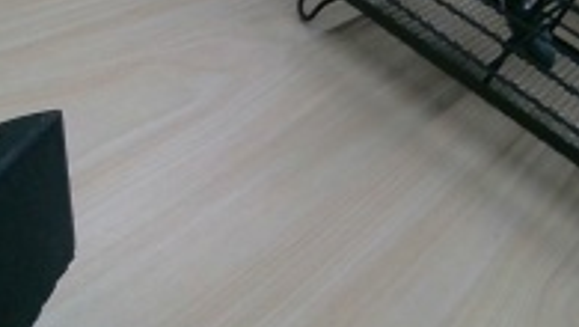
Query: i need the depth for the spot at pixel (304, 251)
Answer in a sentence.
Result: It's 219 millimetres away.
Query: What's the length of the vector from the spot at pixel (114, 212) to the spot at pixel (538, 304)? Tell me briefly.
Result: Somewhere around 150 millimetres.
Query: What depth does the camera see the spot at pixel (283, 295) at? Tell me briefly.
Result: Estimated at 205 millimetres.
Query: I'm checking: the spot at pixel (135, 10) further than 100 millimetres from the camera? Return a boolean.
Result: true
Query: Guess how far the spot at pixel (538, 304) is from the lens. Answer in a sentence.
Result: The spot at pixel (538, 304) sits about 232 millimetres away.
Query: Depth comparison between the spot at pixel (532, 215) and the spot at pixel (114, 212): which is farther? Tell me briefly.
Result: The spot at pixel (532, 215), I'd say.
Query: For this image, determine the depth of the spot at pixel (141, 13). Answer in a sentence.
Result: I'd say 284 millimetres.
